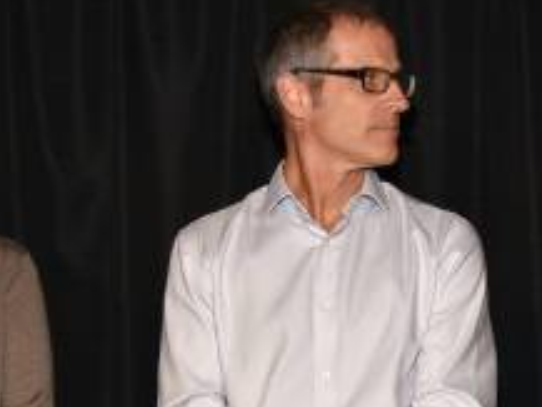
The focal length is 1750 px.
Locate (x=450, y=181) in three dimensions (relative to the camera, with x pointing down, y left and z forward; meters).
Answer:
(-0.05, -0.38, 3.66)

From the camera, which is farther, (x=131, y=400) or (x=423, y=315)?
(x=131, y=400)

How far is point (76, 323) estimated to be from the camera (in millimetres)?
3640

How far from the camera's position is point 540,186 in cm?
366

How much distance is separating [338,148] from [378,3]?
624mm

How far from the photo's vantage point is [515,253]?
3.64m

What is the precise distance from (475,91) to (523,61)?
12cm

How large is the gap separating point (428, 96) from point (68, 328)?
0.89 meters

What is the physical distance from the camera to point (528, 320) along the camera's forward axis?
362cm

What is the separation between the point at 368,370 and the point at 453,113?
0.81 meters

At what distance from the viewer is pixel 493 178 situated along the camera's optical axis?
3.66m

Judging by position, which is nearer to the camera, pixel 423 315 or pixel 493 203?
pixel 423 315

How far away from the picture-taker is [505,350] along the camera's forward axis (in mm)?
3622

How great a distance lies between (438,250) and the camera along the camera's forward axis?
3111 millimetres

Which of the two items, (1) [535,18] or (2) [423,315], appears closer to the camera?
(2) [423,315]

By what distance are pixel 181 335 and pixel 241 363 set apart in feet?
0.38

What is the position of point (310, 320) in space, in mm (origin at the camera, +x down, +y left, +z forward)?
(207, -70, 3090)

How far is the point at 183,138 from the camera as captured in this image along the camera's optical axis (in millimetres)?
3666

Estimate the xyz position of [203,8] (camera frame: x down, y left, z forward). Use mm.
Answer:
(-403, 138, 3684)

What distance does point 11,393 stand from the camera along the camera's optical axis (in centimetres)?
307

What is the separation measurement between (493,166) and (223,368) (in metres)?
0.88
